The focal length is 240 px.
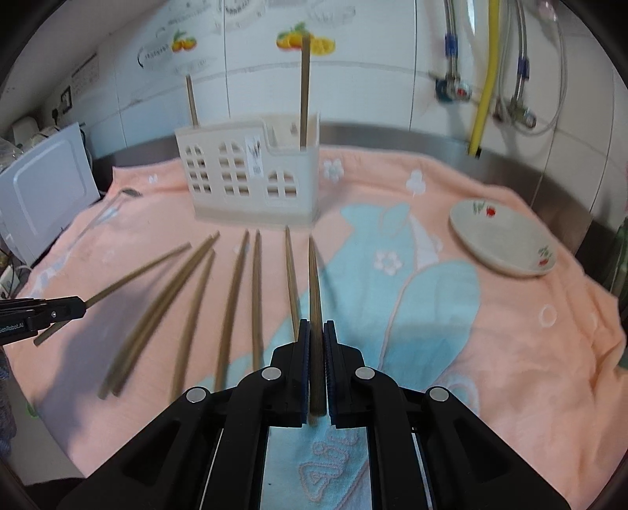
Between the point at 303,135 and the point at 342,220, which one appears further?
the point at 342,220

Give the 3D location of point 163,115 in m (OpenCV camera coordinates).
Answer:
(-0.326, -0.330, 0.375)

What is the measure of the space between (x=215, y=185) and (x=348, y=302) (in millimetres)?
226

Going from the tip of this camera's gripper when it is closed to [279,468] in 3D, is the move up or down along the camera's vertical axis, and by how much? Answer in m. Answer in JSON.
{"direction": "down", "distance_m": 0.097}

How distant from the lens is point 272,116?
0.885 ft

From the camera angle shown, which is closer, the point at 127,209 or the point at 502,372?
the point at 502,372

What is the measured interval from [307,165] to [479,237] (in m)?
0.262

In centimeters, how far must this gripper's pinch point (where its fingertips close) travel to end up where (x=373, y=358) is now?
7.7

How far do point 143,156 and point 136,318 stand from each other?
0.437 metres

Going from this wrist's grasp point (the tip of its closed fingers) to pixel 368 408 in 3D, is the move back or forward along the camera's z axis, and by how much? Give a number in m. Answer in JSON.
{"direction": "back", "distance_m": 0.067}

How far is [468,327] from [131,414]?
311mm

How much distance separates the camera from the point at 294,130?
276 mm

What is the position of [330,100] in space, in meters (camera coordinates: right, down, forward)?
(0.029, -0.281, 0.337)

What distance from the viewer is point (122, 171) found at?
0.434 meters

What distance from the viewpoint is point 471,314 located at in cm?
20.3

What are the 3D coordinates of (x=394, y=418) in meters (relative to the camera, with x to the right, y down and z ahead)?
(0.021, 0.040, 0.052)

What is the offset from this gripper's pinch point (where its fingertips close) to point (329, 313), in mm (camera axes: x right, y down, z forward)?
(13, 5, 85)

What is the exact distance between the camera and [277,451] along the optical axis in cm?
12.6

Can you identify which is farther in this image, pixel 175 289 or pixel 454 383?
pixel 175 289

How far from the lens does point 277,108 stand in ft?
1.178

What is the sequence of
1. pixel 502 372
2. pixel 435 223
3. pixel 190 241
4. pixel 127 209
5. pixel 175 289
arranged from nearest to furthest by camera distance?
pixel 502 372, pixel 175 289, pixel 190 241, pixel 435 223, pixel 127 209

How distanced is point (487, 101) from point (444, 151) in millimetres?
132

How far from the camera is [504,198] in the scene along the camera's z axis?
0.316 meters

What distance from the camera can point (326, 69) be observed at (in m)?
0.299

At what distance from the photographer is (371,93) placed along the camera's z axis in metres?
0.316

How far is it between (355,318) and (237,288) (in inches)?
4.70

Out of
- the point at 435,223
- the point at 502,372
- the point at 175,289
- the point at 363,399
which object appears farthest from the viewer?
the point at 435,223
